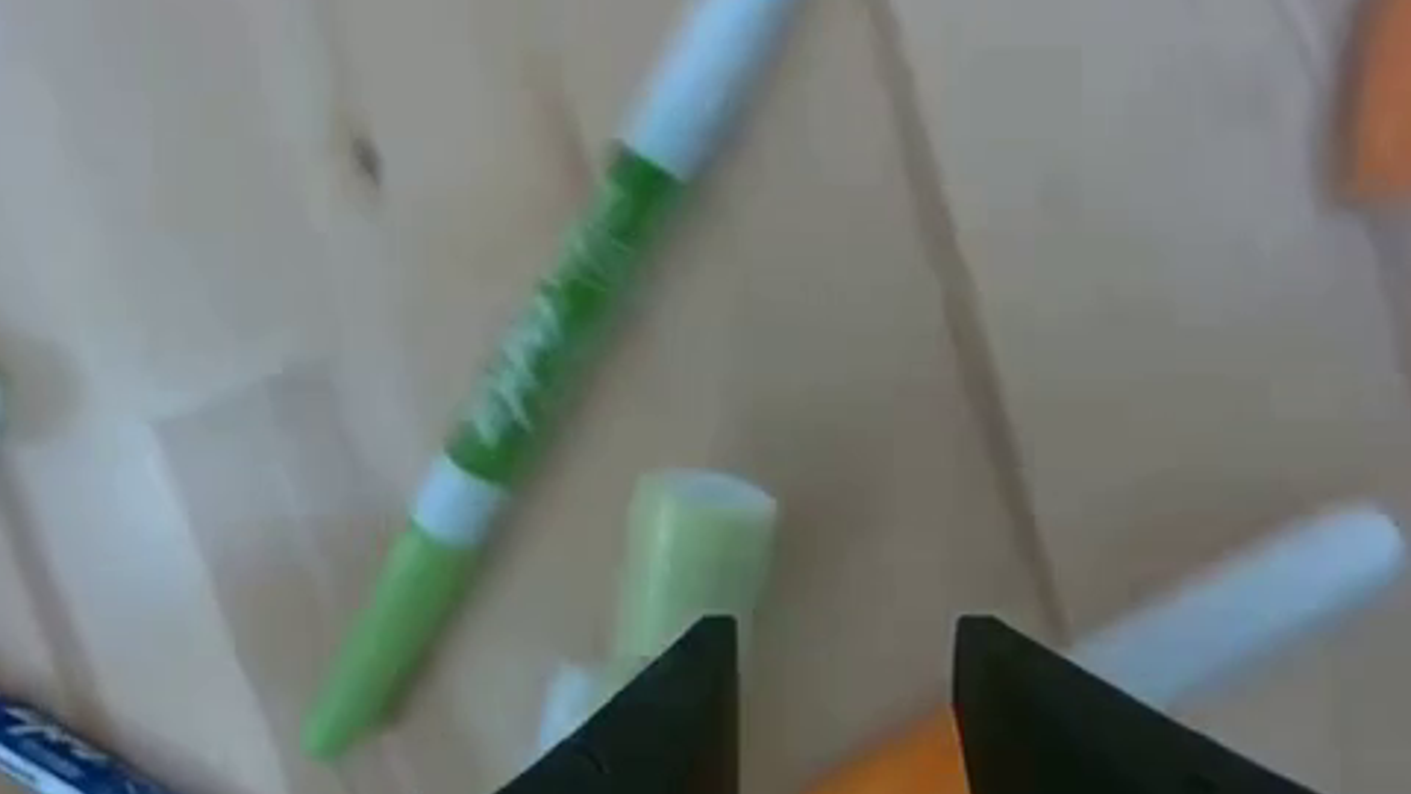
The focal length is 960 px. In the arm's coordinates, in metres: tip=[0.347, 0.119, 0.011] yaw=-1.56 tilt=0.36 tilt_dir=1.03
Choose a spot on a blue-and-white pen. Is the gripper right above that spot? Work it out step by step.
Blue-and-white pen: pixel (4, 730)
Going straight down, the gripper lands at: (881, 597)
Error right in the image ≈ -0.155 m
Error up in the image ≈ -0.037 m
Image right, in the arm's axes = (cos(yaw), sin(yaw)) = (cos(-1.56), sin(-1.56)) = (0.011, -1.000)
Image up, in the arm's axes = (-sin(yaw), cos(yaw)) = (1.000, 0.011)
Move = error right × image right + error up × image up = -0.155 × (0.011, -1.000) + (-0.037) × (1.000, 0.011) = (-0.039, 0.155) m
Target = tip + move = (0.347, 0.119) + (-0.039, 0.155) = (0.308, 0.274) m
Length of the move = √((-0.039)² + 0.155²) = 0.160 m
Lined up (within 0.02 m)? 0.160 ≥ 0.02, so no
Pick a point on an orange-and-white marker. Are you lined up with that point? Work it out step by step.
Orange-and-white marker: pixel (1239, 610)
Going straight down, the gripper lands at: (881, 597)
Error right in the image ≈ 0.044 m
Error up in the image ≈ 0.002 m
Image right, in the arm's axes = (cos(yaw), sin(yaw)) = (cos(-1.56), sin(-1.56)) = (0.011, -1.000)
Image up, in the arm's axes = (-sin(yaw), cos(yaw)) = (1.000, 0.011)
Move = error right × image right + error up × image up = 0.044 × (0.011, -1.000) + 0.002 × (1.000, 0.011) = (0.002, -0.044) m
Target = tip + move = (0.347, 0.119) + (0.002, -0.044) = (0.349, 0.075) m
Length of the move = √(0.002² + (-0.044)²) = 0.044 m
Lined up (within 0.02 m)? 0.044 ≥ 0.02, so no
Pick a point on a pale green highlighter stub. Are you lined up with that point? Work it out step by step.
Pale green highlighter stub: pixel (692, 563)
Going straight down, the gripper lands at: (881, 597)
Error right in the image ≈ -0.023 m
Error up in the image ≈ 0.004 m
Image right, in the arm's axes = (cos(yaw), sin(yaw)) = (cos(-1.56), sin(-1.56)) = (0.011, -1.000)
Image up, in the arm's axes = (-sin(yaw), cos(yaw)) = (1.000, 0.011)
Move = error right × image right + error up × image up = -0.023 × (0.011, -1.000) + 0.004 × (1.000, 0.011) = (0.004, 0.023) m
Target = tip + move = (0.347, 0.119) + (0.004, 0.023) = (0.351, 0.142) m
Length of the move = √(0.004² + 0.023²) = 0.023 m
Lined up (within 0.02 m)? 0.023 ≥ 0.02, so no
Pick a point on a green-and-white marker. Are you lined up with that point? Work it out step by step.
Green-and-white marker: pixel (533, 363)
Going straight down, the gripper lands at: (881, 597)
Error right in the image ≈ -0.046 m
Error up in the image ≈ 0.030 m
Image right, in the arm's axes = (cos(yaw), sin(yaw)) = (cos(-1.56), sin(-1.56)) = (0.011, -1.000)
Image up, in the arm's axes = (-sin(yaw), cos(yaw)) = (1.000, 0.011)
Move = error right × image right + error up × image up = -0.046 × (0.011, -1.000) + 0.030 × (1.000, 0.011) = (0.029, 0.046) m
Target = tip + move = (0.347, 0.119) + (0.029, 0.046) = (0.376, 0.165) m
Length of the move = √(0.029² + 0.046²) = 0.054 m
Lined up (within 0.02 m)? 0.054 ≥ 0.02, so no
